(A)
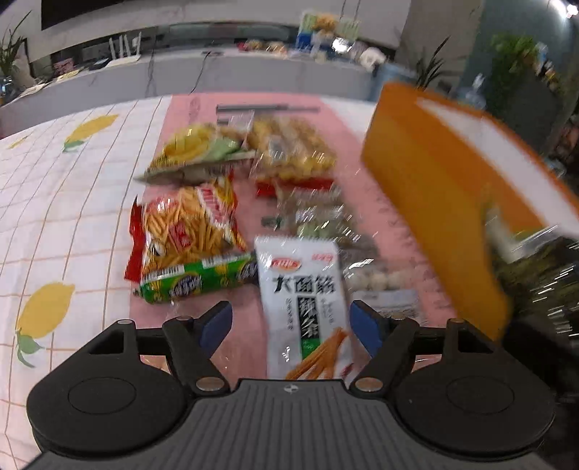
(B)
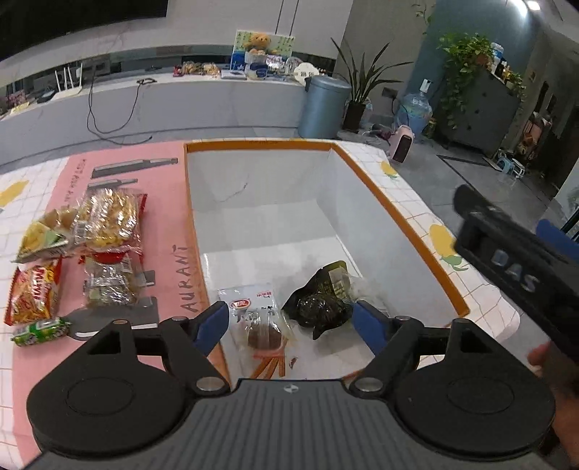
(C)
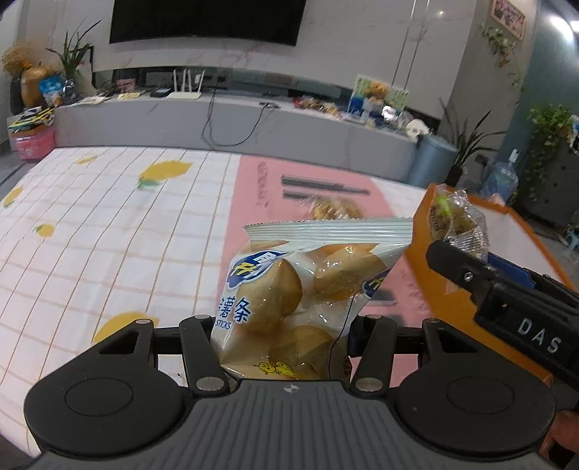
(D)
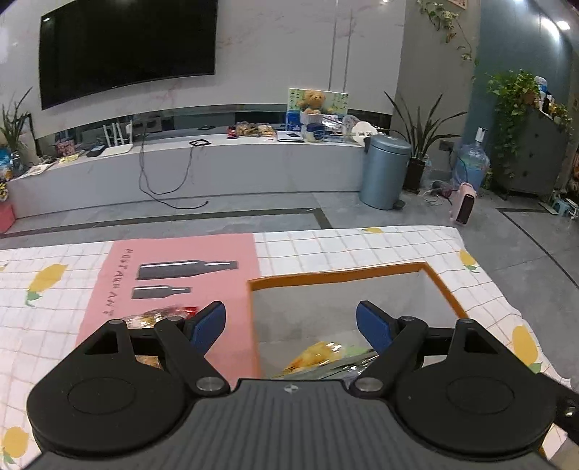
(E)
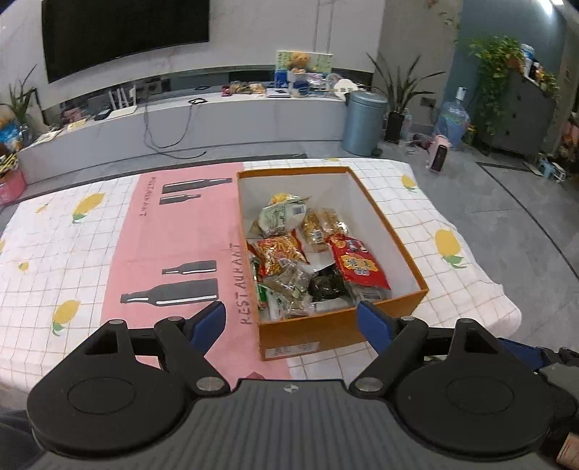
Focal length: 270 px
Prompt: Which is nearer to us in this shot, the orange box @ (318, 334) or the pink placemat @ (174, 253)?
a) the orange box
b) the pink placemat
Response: a) the orange box

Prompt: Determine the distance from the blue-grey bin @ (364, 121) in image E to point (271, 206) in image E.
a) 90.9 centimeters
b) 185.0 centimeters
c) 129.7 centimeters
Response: c) 129.7 centimeters

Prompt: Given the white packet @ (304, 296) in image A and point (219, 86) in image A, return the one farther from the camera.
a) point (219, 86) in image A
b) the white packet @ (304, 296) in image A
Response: a) point (219, 86) in image A

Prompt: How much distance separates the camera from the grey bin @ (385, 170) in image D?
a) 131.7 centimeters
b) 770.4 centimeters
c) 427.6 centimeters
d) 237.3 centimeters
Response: a) 131.7 centimeters

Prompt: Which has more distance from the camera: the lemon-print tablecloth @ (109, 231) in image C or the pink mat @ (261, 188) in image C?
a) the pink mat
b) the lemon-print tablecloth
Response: a) the pink mat

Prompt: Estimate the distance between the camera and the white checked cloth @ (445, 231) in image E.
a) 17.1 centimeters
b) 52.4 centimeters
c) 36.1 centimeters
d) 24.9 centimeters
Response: b) 52.4 centimeters

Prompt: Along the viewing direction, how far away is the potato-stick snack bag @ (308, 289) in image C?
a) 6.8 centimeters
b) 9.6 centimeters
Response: b) 9.6 centimeters

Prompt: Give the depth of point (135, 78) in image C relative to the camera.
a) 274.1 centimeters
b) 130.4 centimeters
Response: b) 130.4 centimeters

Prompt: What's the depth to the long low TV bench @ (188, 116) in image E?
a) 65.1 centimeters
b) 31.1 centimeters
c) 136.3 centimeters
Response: c) 136.3 centimeters

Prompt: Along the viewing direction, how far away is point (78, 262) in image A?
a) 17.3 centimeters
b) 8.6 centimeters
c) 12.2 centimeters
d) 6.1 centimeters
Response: a) 17.3 centimeters

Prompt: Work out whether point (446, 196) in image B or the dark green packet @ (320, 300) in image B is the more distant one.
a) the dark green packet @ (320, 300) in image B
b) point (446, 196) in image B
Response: b) point (446, 196) in image B

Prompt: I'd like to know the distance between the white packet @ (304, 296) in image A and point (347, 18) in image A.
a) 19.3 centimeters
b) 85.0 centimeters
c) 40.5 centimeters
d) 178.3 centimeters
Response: d) 178.3 centimeters

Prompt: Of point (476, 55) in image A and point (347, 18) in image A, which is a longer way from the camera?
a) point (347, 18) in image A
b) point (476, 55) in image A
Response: b) point (476, 55) in image A

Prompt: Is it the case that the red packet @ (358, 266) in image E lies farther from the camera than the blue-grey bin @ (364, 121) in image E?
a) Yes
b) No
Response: b) No

